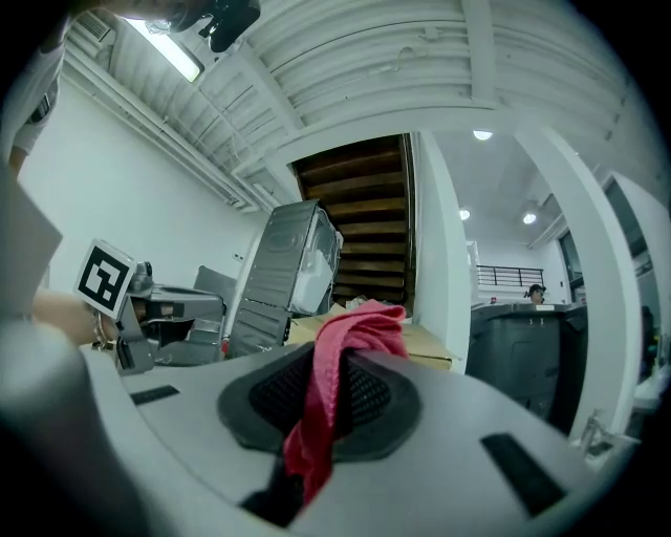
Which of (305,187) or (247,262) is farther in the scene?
(247,262)

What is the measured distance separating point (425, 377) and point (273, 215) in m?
1.46

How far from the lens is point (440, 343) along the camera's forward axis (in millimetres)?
464

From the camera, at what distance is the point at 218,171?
1634mm

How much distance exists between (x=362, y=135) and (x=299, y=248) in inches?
45.11

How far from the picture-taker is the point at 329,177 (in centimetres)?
172.8

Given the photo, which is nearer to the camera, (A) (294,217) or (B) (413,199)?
(A) (294,217)

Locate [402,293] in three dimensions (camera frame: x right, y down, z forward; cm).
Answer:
(114.1, 40.8, 227.2)

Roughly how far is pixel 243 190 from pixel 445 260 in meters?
2.53

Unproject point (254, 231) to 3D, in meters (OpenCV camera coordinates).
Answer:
(-1.380, -0.666, 2.789)

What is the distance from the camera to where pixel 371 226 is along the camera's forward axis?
6.150 ft

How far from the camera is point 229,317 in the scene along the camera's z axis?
218.7cm

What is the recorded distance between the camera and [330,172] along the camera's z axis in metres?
1.65

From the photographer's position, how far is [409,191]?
4.766 feet

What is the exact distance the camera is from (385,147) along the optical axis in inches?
52.58

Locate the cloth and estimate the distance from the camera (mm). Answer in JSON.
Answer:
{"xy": [356, 331], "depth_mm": 105}

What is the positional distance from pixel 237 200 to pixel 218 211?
0.35m

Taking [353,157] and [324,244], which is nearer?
[324,244]
